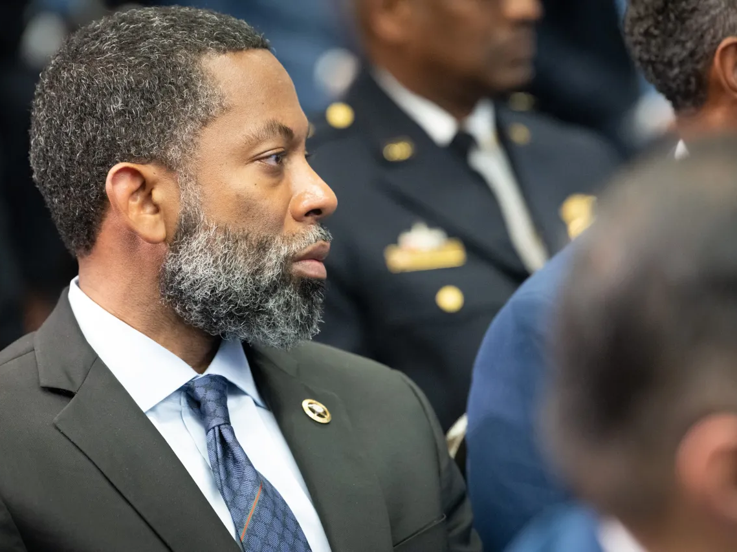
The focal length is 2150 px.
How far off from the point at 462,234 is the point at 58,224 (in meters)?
2.22

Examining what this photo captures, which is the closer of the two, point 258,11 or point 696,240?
point 696,240

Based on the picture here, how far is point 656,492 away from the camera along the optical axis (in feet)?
5.53

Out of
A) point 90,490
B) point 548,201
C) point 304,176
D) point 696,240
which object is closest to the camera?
point 696,240

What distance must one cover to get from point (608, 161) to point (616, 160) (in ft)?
0.56

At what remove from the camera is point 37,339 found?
11.6 ft

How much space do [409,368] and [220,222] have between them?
2079 millimetres

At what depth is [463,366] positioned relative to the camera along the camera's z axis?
5.55 meters

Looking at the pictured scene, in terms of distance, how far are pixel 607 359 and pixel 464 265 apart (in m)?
4.16

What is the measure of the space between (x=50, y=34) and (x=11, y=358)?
9.75 ft

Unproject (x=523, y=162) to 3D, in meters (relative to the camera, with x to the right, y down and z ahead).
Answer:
(0.45, -0.33, 6.23)

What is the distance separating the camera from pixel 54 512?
305 cm

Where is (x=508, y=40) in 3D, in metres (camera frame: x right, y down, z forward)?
(0.42, -0.70, 6.43)

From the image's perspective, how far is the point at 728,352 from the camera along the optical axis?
5.04 ft

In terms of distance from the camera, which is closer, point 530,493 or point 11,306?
point 530,493

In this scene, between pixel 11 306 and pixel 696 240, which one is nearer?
pixel 696 240

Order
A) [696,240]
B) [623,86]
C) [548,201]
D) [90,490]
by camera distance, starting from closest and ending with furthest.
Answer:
[696,240] → [90,490] → [548,201] → [623,86]

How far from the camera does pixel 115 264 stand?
3651mm

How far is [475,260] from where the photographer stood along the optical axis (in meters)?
5.85

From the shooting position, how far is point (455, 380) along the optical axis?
18.2 feet

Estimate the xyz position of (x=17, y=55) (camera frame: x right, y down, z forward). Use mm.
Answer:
(-1041, -653, 6380)

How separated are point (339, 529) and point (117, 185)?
2.25 feet

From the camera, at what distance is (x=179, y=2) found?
21.8 feet
